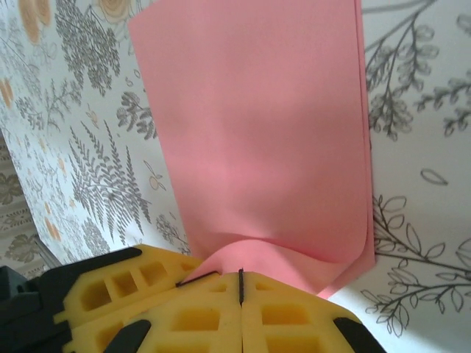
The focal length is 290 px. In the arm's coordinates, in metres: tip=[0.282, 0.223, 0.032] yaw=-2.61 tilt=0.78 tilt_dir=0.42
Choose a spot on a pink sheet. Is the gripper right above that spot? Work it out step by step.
Pink sheet: at (254, 82)
Going straight down, the gripper lands at: (278, 258)
Offset right in the image ≈ -0.012 m
Offset up in the image ≈ 0.062 m
Image right, in the arm's axes = (cos(yaw), sin(yaw)) = (cos(-2.61), sin(-2.61)) = (-0.862, -0.507)
Image up, in the arm's axes = (-sin(yaw), cos(yaw)) = (0.507, -0.862)
Move = offset right * image right + offset up * image up = -0.012 * (-0.862, -0.507) + 0.062 * (0.507, -0.862) = (0.042, -0.047) m
Goal = tip + move = (0.282, 0.223) + (0.042, -0.047) = (0.324, 0.176) m
Distance to move = sqrt(0.042^2 + (-0.047)^2) = 0.063 m
Lined up (within 0.02 m)? 0.063 >= 0.02, so no
